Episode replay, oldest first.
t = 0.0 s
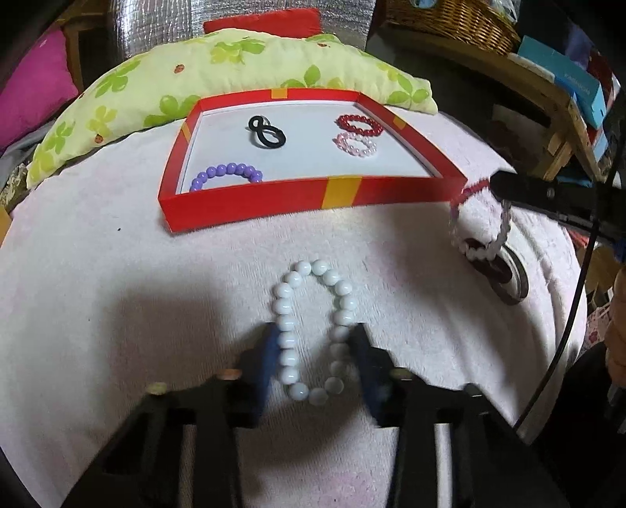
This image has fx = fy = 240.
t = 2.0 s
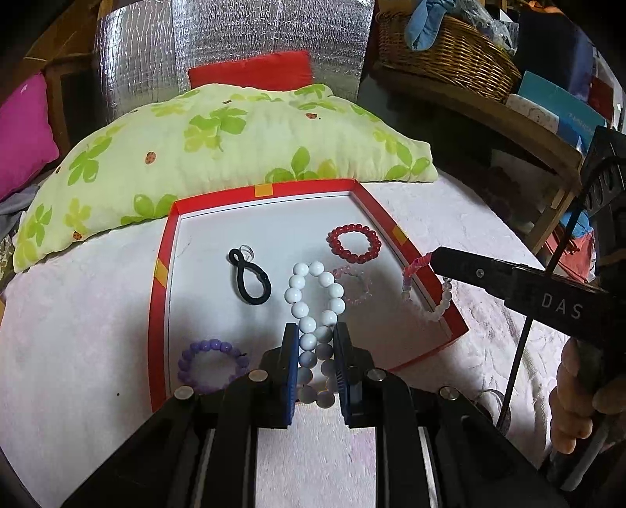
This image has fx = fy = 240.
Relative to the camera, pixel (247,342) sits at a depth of 19 centimeters.
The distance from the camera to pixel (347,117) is 36 centimeters.
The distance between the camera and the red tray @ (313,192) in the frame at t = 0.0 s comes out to 16 centimeters.
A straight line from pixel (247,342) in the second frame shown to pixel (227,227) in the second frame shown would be 16 centimeters long.
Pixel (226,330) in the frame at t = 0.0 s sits 12 centimeters from the camera.
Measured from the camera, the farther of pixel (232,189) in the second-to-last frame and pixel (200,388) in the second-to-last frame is pixel (232,189) in the second-to-last frame.
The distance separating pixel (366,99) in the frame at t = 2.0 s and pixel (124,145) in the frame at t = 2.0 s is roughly 89 centimeters.
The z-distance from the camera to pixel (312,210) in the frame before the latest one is 17 centimeters.
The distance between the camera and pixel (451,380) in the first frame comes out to 11 centimeters.
